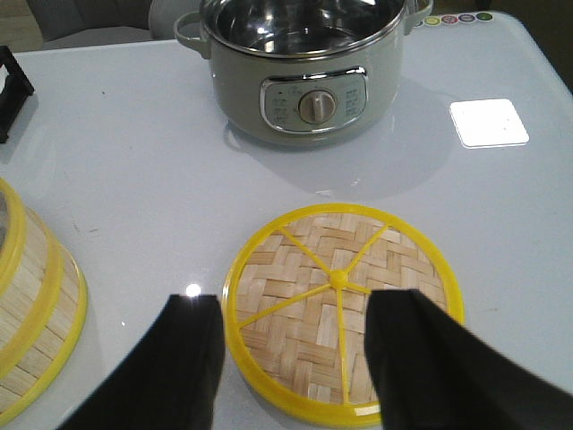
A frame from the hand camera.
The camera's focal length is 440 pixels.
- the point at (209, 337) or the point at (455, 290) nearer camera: the point at (209, 337)
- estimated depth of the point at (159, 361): 8 centimetres
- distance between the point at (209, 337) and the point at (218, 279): 38 centimetres
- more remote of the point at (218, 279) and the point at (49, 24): the point at (49, 24)
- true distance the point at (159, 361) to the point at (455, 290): 38 centimetres
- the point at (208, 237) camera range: 49 centimetres
